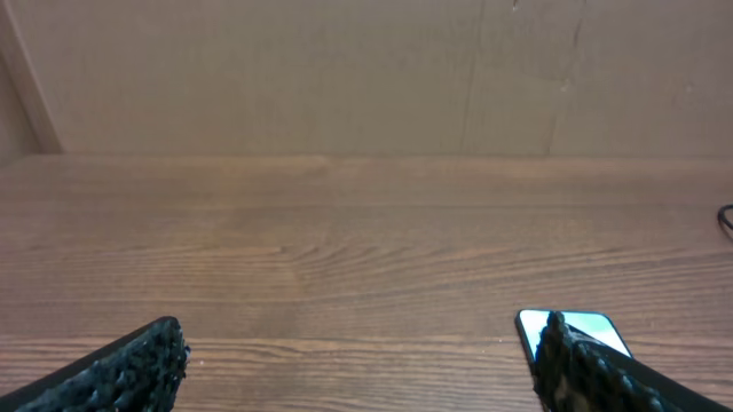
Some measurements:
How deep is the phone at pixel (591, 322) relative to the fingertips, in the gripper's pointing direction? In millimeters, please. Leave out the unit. 159
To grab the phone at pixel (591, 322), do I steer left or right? right
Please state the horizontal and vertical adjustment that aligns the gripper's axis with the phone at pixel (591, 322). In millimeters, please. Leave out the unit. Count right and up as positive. 182, -144
